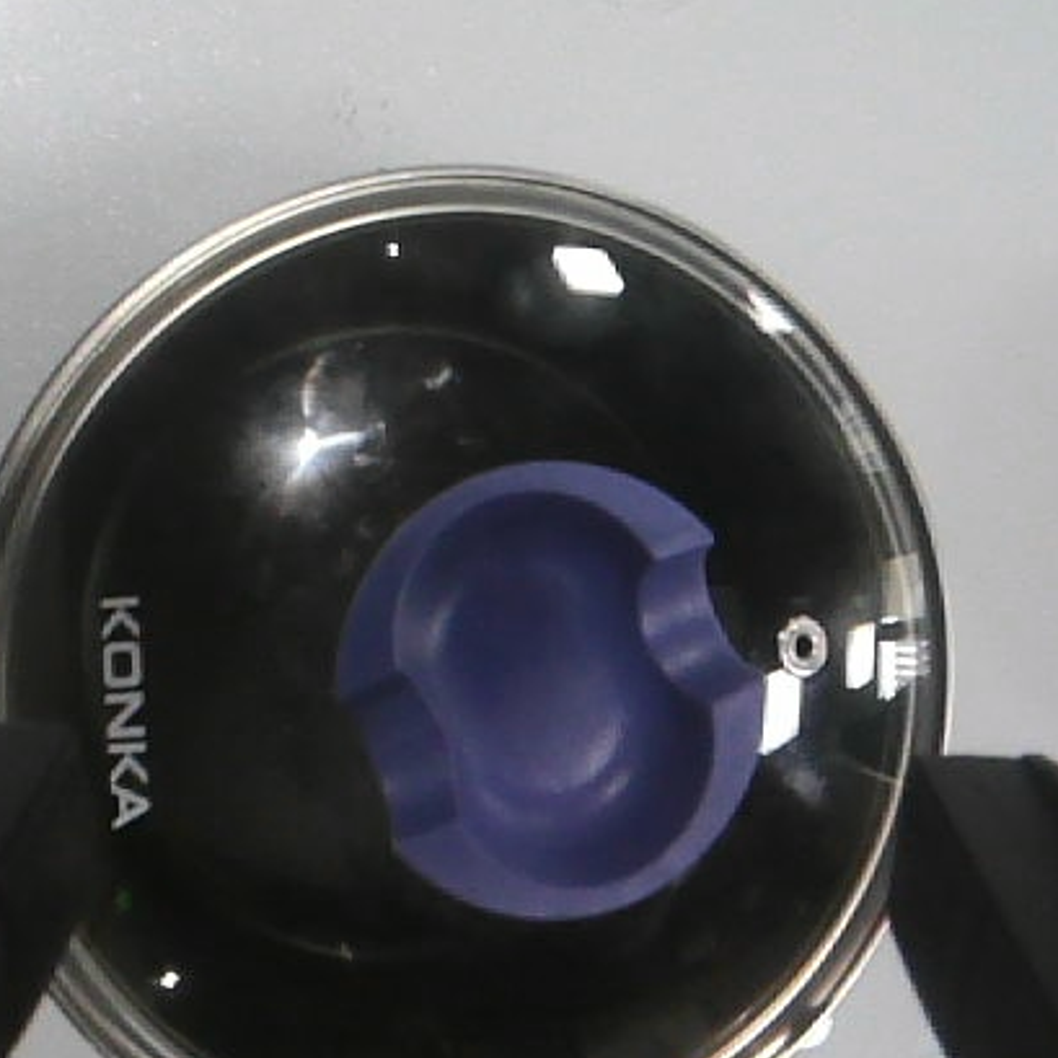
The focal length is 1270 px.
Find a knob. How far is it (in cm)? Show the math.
Pixel: (557, 697)
Edge pixels: (475, 476), (626, 906)
Span in the image = √((626 - 475)² + (906 - 476)²) = 456 px
Physical span ≈ 6.2 cm
Depth = focal length × physical span / span in the image = 1270 × 6.2 / 456 = 17.3 cm
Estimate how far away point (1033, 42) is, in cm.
35.1
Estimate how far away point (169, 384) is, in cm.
21.2
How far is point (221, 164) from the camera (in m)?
0.30
